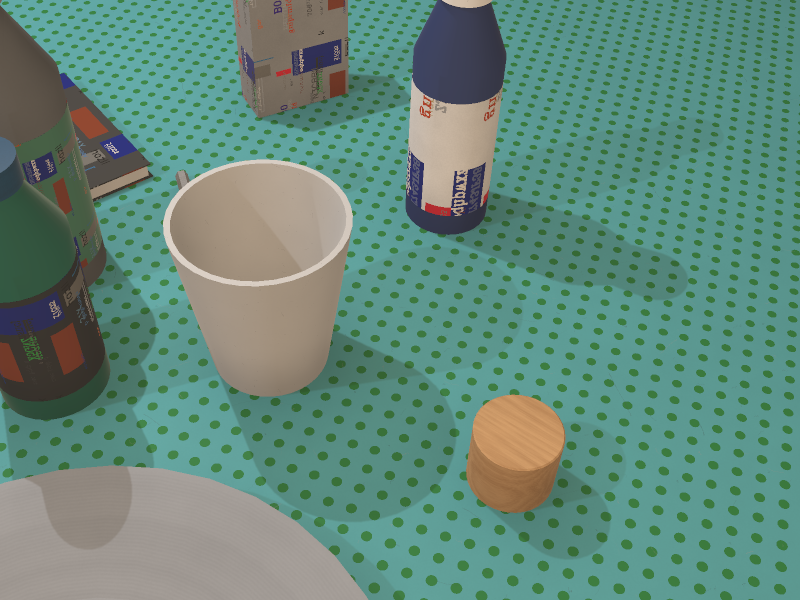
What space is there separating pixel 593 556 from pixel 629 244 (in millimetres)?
212

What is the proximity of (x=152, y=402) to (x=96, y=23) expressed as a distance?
366 mm

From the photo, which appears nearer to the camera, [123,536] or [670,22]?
[123,536]

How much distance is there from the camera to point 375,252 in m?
0.564

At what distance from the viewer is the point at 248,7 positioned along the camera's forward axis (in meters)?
0.588

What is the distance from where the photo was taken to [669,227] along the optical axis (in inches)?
23.15

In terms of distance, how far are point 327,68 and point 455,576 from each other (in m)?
0.364

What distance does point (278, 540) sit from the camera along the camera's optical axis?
415 mm

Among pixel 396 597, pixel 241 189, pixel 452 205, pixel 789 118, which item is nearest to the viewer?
pixel 396 597

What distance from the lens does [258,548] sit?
1.358 feet

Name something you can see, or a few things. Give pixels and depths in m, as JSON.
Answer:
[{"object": "cylinder", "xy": [514, 453], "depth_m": 0.427}]

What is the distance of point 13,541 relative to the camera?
41.5cm

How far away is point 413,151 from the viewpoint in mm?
548

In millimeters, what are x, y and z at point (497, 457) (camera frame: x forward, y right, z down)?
(425, 43, 70)

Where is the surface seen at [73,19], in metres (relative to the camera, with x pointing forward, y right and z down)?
(0.724, -0.246, -0.211)

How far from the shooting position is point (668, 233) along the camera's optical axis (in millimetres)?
584

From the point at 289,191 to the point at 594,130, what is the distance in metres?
0.264

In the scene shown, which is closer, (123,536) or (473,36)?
(123,536)
